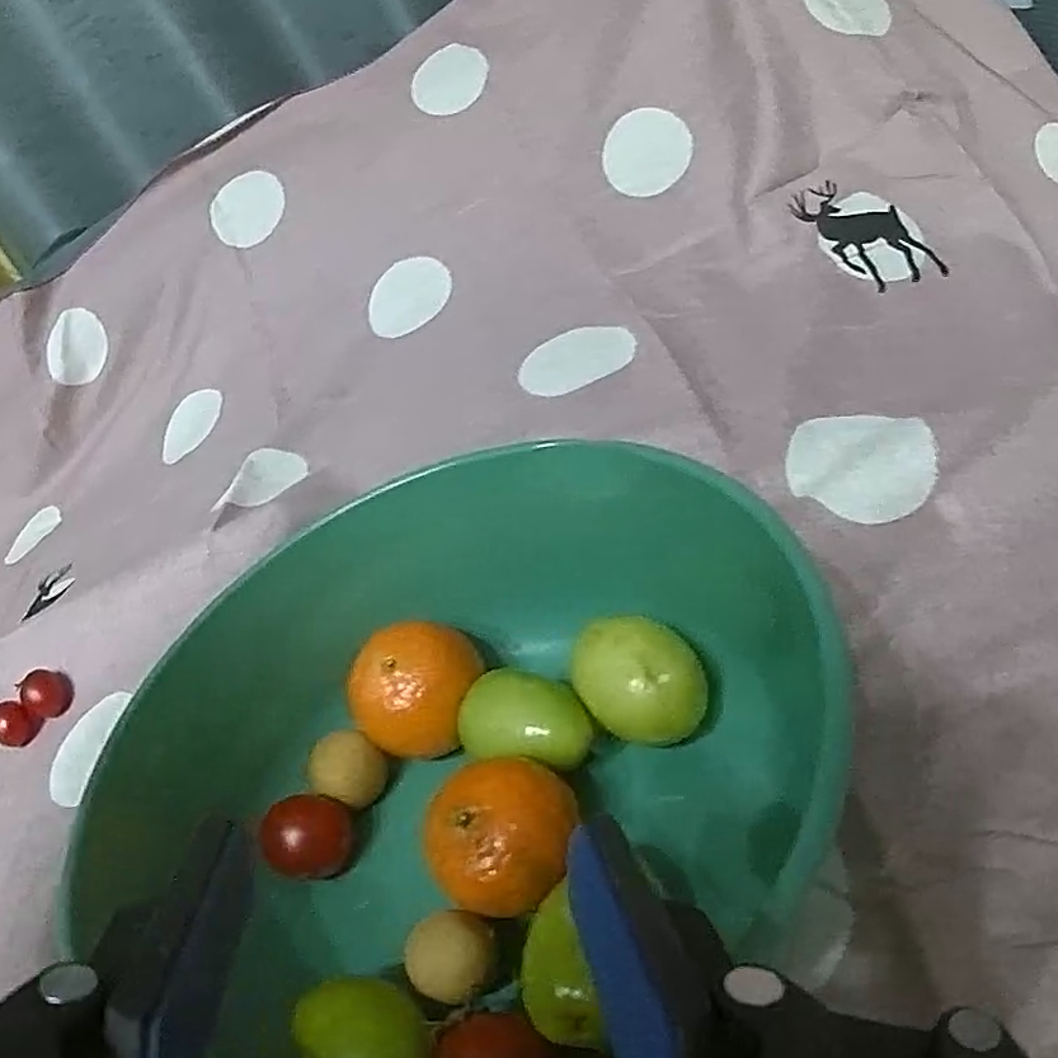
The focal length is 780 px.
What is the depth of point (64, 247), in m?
0.67
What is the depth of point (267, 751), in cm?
26.5
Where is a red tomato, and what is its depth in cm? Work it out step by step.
Location: (308, 831)
Endpoints: (306, 793), (306, 878)
Apparent size = 878 - 793 = 85 px
Actual size ≈ 2.8 cm
Distance from the camera = focal length · actual size / apparent size = 780 · 2.8 / 85 = 25.7 cm
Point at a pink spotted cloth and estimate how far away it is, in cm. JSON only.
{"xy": [794, 28], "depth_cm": 33.1}
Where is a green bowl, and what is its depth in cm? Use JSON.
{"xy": [520, 545], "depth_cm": 24.5}
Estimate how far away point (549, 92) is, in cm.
45.7
